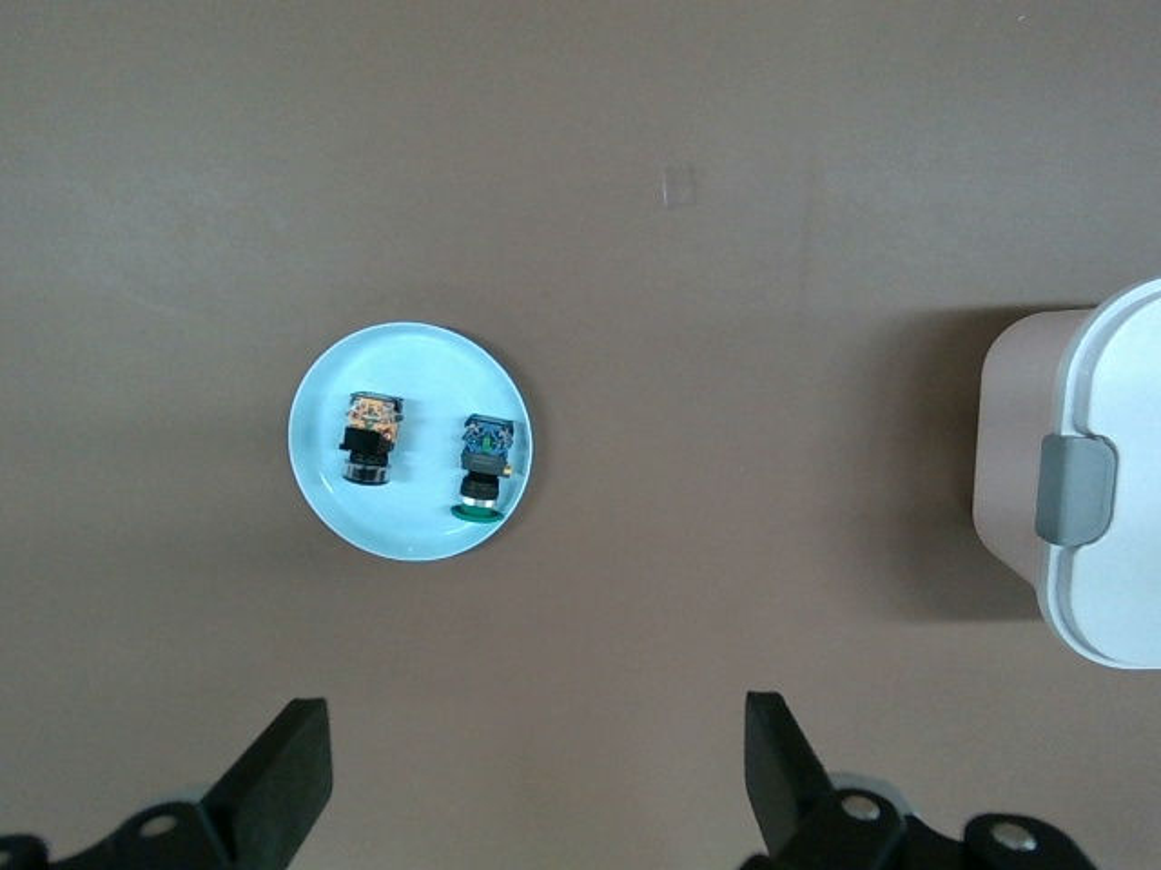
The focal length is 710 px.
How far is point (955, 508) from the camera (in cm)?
56.1
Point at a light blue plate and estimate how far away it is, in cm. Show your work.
Location: (445, 379)
Endpoints: (289, 442), (532, 442)
Apparent span = 532 − 289 = 243 px
Physical span ≈ 18.6 cm
Depth = focal length × physical span ÷ apparent span = 710 × 18.6 ÷ 243 = 54.3 cm
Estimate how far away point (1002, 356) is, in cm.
50.2
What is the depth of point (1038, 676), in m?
0.59
